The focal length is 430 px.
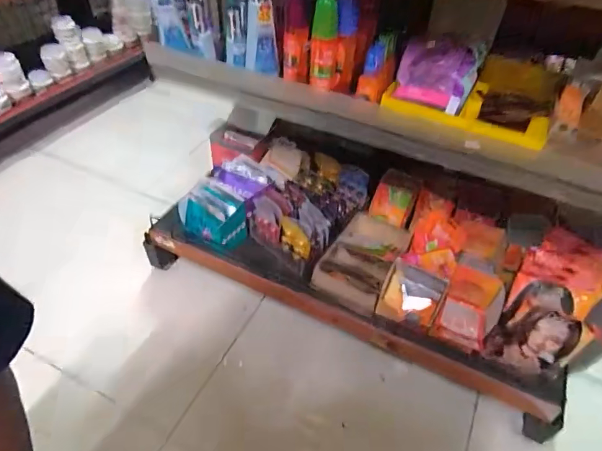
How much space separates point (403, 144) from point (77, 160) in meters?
1.228

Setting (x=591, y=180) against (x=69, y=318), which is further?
(x=69, y=318)

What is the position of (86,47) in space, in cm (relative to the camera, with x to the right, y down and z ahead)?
(-77.4, -64.3, 153.9)

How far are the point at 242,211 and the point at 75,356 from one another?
478mm

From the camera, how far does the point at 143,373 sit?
2.947ft

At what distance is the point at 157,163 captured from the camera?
1.391 m

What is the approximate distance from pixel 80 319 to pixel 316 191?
2.101 feet

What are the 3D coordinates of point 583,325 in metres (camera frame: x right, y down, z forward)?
(0.435, 0.154, 0.656)

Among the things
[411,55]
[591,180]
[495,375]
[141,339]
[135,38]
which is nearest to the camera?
[591,180]

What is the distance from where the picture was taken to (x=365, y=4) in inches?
23.57

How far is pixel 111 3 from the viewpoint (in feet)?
5.617

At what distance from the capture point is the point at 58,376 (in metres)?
0.878

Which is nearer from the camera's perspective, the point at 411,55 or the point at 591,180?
the point at 591,180

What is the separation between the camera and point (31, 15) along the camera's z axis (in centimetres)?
178.8

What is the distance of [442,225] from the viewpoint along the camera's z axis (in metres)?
0.821

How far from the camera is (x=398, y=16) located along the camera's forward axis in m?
0.607

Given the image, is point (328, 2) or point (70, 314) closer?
point (328, 2)

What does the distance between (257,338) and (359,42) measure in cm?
63.3

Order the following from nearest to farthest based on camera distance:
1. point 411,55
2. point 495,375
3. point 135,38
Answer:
1. point 411,55
2. point 495,375
3. point 135,38

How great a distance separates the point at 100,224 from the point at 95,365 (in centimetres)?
50.8

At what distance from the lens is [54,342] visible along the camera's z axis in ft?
3.116

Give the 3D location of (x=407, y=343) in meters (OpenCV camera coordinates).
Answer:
(0.200, 0.223, 0.805)

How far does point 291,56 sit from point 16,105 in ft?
3.651
